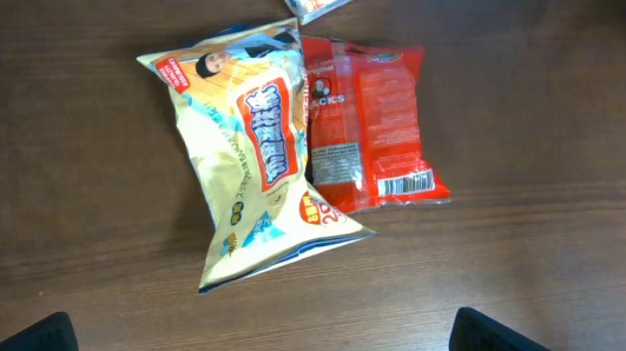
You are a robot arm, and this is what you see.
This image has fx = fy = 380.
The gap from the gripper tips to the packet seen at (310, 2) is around 30.9 centimeters.
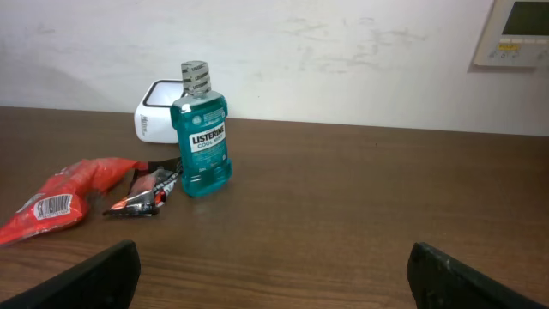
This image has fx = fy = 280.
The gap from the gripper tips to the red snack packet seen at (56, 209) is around 30.3 centimeters.
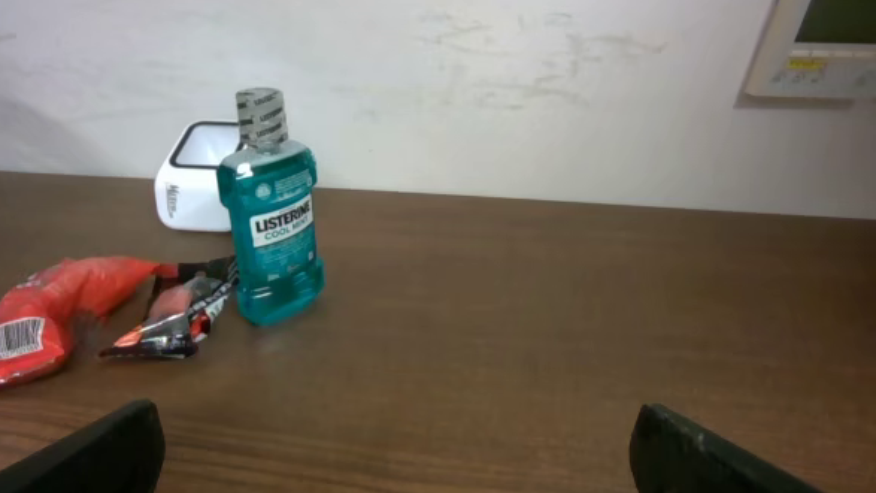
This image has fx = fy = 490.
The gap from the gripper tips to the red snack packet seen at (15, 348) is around 30.4 centimeters.
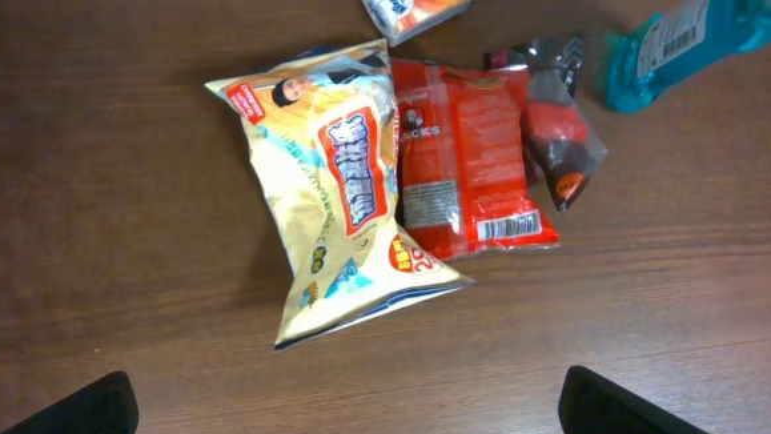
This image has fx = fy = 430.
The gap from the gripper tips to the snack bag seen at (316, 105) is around 22.7 centimeters.
